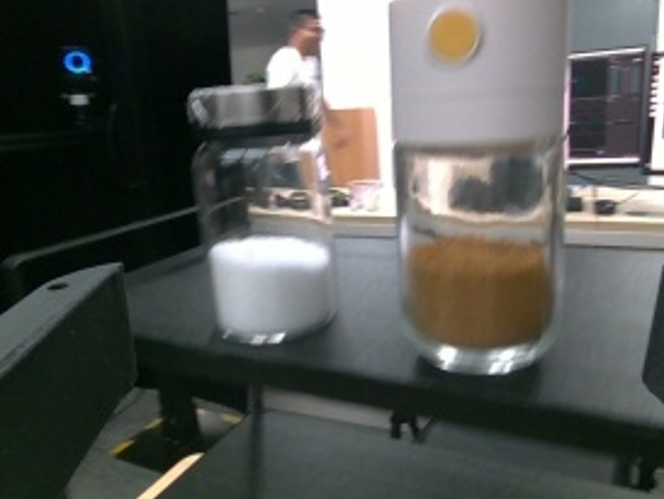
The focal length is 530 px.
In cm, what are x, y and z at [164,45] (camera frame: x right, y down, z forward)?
(-48.2, -58.9, 152.0)

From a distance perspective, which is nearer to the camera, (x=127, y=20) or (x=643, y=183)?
(x=127, y=20)

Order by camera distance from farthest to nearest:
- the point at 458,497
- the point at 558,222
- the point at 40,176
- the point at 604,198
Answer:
the point at 604,198 → the point at 40,176 → the point at 458,497 → the point at 558,222

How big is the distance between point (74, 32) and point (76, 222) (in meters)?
0.514

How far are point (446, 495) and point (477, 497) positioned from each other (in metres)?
0.035

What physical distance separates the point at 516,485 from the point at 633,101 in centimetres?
133.5

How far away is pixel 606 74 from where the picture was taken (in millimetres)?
1538

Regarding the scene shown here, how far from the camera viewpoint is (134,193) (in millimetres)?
1549

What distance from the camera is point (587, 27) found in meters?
2.875

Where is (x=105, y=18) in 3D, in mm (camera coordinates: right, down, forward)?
(-632, -646, 1473)

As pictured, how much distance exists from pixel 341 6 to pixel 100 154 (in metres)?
3.005

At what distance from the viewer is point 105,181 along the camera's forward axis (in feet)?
5.030

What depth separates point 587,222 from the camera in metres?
1.389

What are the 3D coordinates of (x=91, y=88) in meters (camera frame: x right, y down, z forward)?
(-0.672, -0.449, 1.475)

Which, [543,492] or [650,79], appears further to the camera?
[650,79]

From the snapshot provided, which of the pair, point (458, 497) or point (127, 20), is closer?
point (458, 497)

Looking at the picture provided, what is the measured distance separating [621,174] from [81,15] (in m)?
1.732

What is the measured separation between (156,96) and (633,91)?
54.50 inches

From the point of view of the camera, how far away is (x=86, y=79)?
1.461 meters

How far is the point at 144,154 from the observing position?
60.07 inches

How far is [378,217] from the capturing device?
1.619 m

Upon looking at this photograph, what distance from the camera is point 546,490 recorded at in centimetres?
59.7

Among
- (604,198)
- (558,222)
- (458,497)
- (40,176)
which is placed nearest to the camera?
(558,222)
